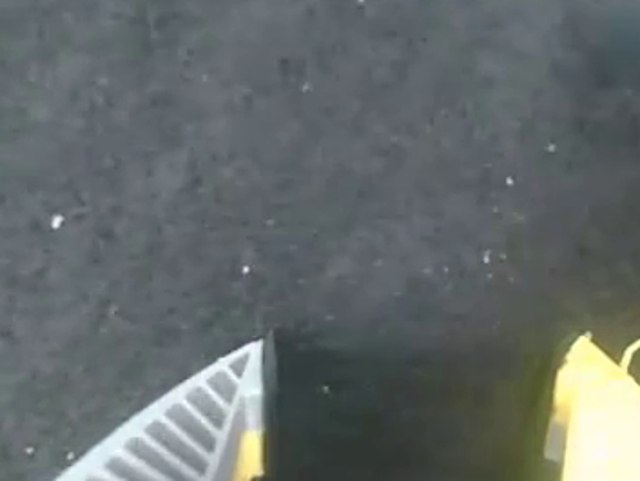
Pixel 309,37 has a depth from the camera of 114 millimetres.
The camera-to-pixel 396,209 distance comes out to 120 millimetres.
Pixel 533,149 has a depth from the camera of 119 millimetres.
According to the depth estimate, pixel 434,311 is 124 millimetres from the camera.
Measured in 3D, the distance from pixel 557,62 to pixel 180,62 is 53 millimetres.
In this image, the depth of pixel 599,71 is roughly 117 millimetres.
